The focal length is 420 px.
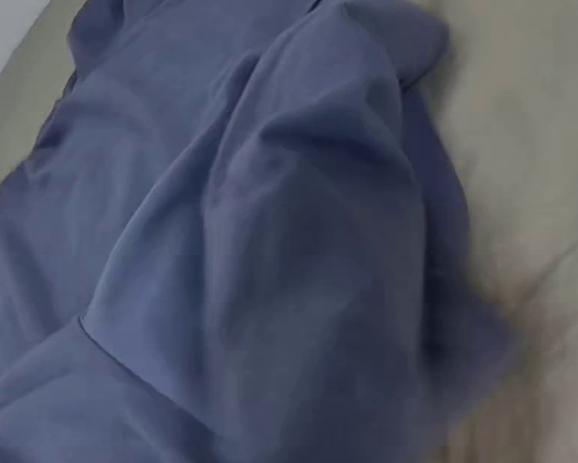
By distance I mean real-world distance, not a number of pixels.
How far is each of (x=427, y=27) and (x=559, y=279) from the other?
0.10m

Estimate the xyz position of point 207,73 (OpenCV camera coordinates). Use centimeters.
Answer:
(-4.2, -8.2, 21.0)

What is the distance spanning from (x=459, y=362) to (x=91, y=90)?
0.28 metres

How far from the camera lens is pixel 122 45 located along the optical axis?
11.00 inches

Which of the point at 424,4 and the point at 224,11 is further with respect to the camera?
the point at 224,11

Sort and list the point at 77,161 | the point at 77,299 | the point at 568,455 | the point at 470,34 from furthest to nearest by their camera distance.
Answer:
the point at 77,161, the point at 77,299, the point at 470,34, the point at 568,455

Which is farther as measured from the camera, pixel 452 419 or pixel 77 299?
pixel 77 299

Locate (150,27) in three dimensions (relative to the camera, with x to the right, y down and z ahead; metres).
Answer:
(-0.096, -0.142, 0.266)

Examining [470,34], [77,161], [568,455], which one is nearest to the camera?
[568,455]

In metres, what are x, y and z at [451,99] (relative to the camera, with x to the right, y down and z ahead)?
(0.051, -0.044, 0.128)

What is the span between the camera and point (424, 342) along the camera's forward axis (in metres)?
0.10

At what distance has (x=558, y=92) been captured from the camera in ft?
0.35

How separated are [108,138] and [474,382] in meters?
0.24

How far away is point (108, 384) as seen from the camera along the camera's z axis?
6.71 inches

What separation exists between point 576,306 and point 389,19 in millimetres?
108

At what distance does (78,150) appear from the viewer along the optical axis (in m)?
0.27

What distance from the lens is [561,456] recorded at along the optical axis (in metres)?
0.08

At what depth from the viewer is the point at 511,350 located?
93 millimetres

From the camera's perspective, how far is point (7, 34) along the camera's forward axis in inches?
32.12

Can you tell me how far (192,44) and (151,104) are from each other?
0.04m

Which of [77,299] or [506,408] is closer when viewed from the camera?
[506,408]

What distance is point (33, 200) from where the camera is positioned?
28.8 centimetres

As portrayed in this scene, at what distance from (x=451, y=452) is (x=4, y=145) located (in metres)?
0.61
